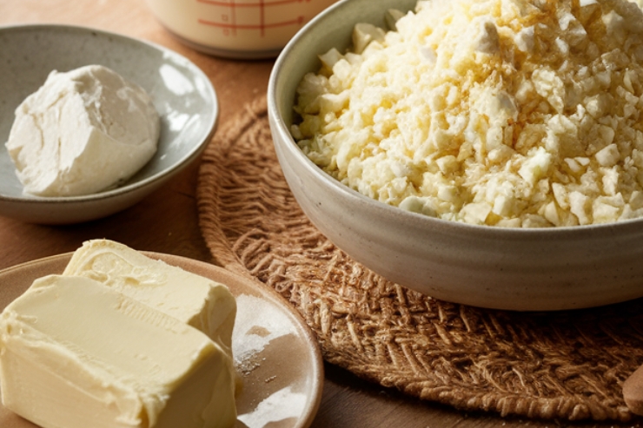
Along the viewing direction, how far away is the white ceramic bowl of chopped white chocolate @ x=539, y=128? No need to be exact. The camera is 73 cm from the white ceramic bowl of chopped white chocolate @ x=539, y=128.
What is the direct line distance between the white ceramic bowl of chopped white chocolate @ x=539, y=128 and the butter stick @ x=158, y=286? No need to be exact. Roughly 15 cm.
How far away from the viewer does the butter stick @ x=158, y=286 sit? No need to be exact. Around 68 cm.
